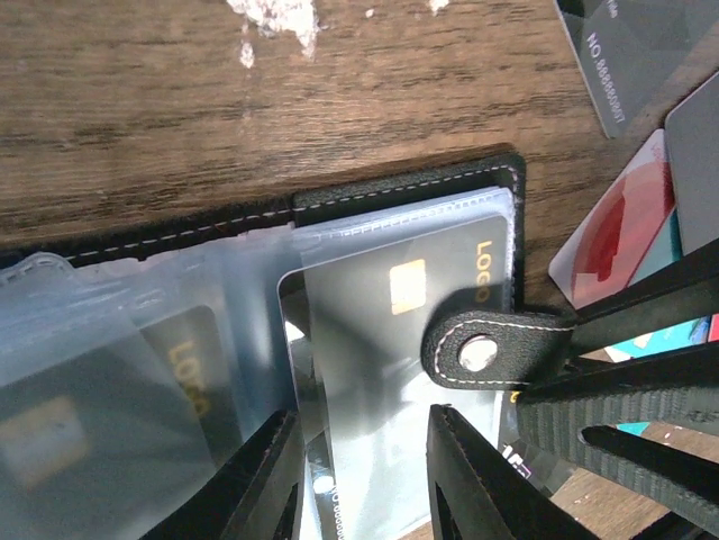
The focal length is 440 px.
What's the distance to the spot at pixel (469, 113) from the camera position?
Approx. 95 mm.
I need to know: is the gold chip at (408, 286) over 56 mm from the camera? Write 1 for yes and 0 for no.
1
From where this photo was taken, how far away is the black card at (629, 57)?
Approx. 111 mm.
